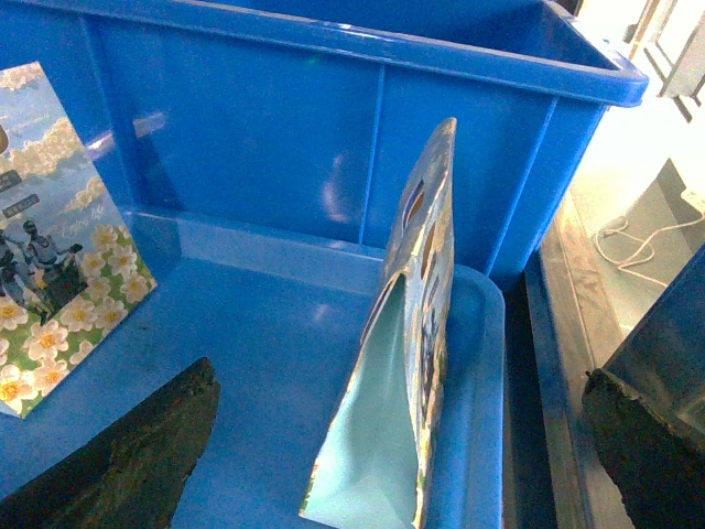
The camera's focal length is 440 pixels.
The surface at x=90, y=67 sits 29 cm from the camera.
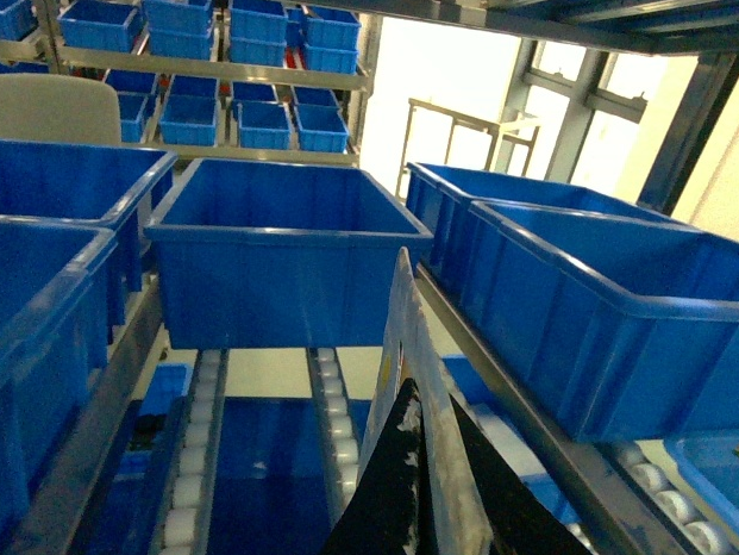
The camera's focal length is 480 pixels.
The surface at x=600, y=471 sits 46 cm from the camera.
